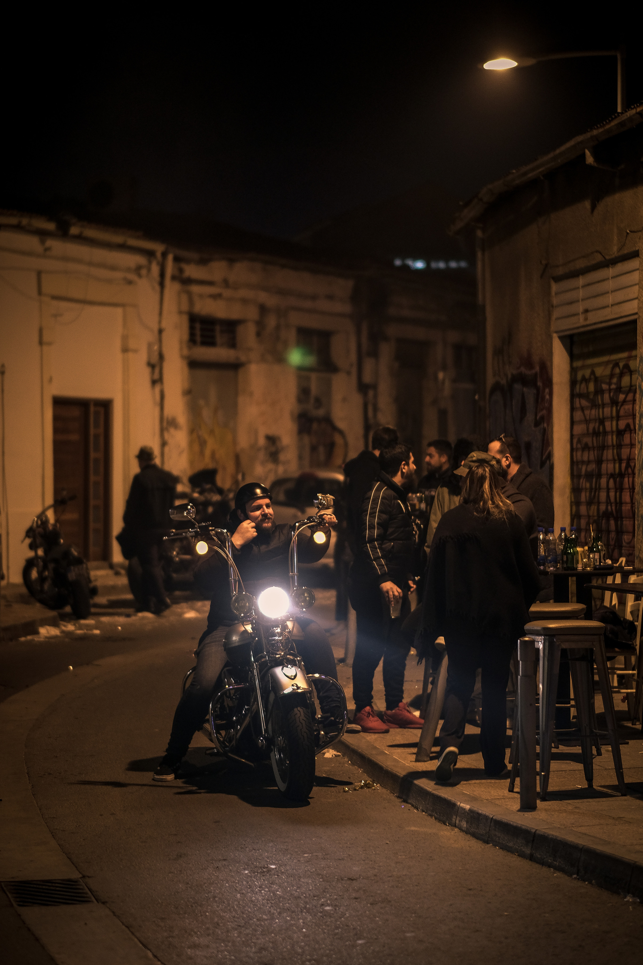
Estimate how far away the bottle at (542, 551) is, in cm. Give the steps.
Endpoints: (542, 527), (541, 571)
Real size ≈ 24.2 cm
Apparent size = √((542 - 541)² + (571 - 527)²) = 44 px
Focal length ≈ 2240 px
Distance from the camera = focal length × real size / apparent size = 2240 × 24.2 / 44 = 1232.0 cm
